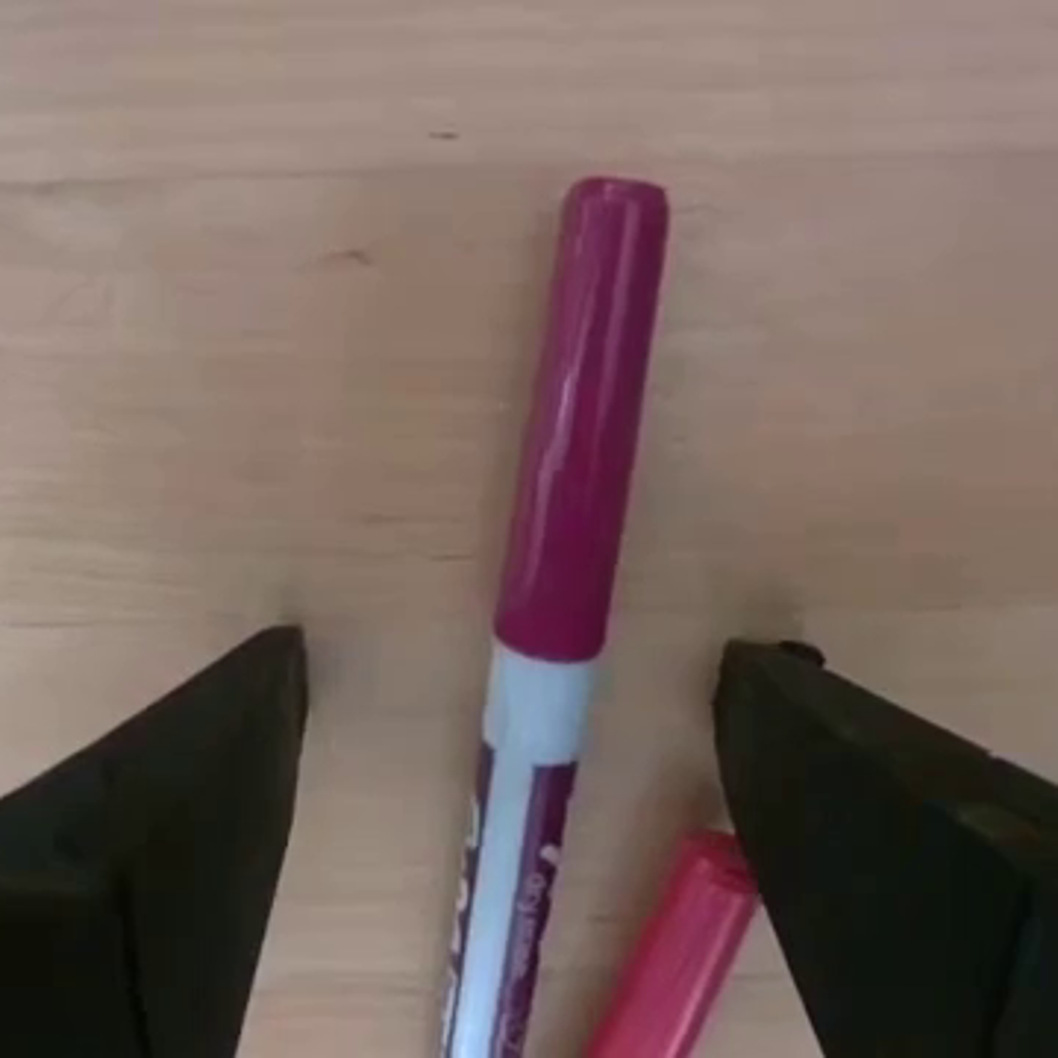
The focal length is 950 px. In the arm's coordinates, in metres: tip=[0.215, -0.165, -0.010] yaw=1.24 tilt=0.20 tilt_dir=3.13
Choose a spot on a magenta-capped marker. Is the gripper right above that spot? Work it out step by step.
Magenta-capped marker: pixel (562, 501)
Spot straight below the gripper: (517, 686)
Error right in the image ≈ 0.003 m
Error up in the image ≈ 0.024 m
Image right, in the arm's axes = (cos(yaw), sin(yaw)) = (cos(1.24), sin(1.24)) = (0.325, 0.946)
Image up, in the arm's axes = (-sin(yaw), cos(yaw)) = (-0.946, 0.325)
Move = error right × image right + error up × image up = 0.003 × (0.325, 0.946) + 0.024 × (-0.946, 0.325) = (-0.022, 0.011) m
New position = tip + move = (0.215, -0.165) + (-0.022, 0.011) = (0.193, -0.154) m
Length of the move = √((-0.022)² + 0.011²) = 0.025 m
Lined up (within 0.02 m)? 0.025 ≥ 0.02, so no
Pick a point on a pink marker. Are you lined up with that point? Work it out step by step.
Pink marker: pixel (665, 950)
Spot straight below the gripper: (517, 686)
Error right in the image ≈ 0.016 m
Error up in the image ≈ -0.024 m
Image right, in the arm's axes = (cos(yaw), sin(yaw)) = (cos(1.24), sin(1.24)) = (0.325, 0.946)
Image up, in the arm's axes = (-sin(yaw), cos(yaw)) = (-0.946, 0.325)
Move = error right × image right + error up × image up = 0.016 × (0.325, 0.946) + (-0.024) × (-0.946, 0.325) = (0.028, 0.007) m
New position = tip + move = (0.215, -0.165) + (0.028, 0.007) = (0.243, -0.158) m
Length of the move = √(0.028² + 0.007²) = 0.029 m
Lined up (within 0.02 m)? 0.029 ≥ 0.02, so no
